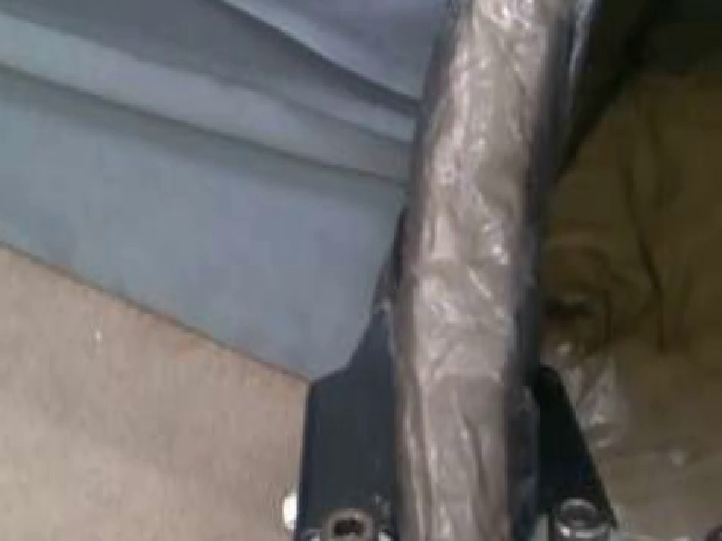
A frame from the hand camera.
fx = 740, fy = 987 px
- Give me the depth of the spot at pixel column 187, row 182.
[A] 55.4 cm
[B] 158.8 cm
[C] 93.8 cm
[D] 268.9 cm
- [A] 55.4 cm
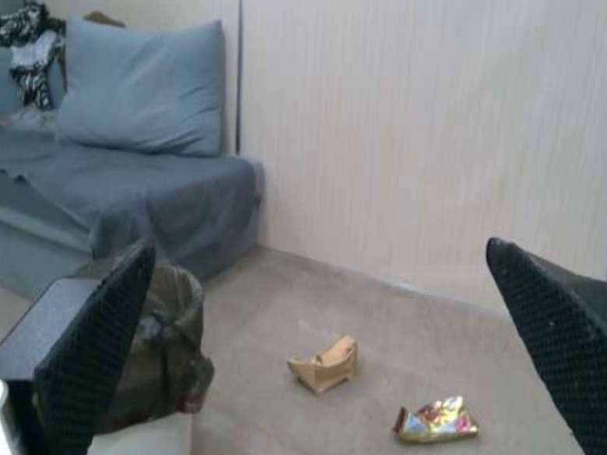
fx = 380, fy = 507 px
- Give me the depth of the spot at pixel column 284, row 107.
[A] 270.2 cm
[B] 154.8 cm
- [B] 154.8 cm
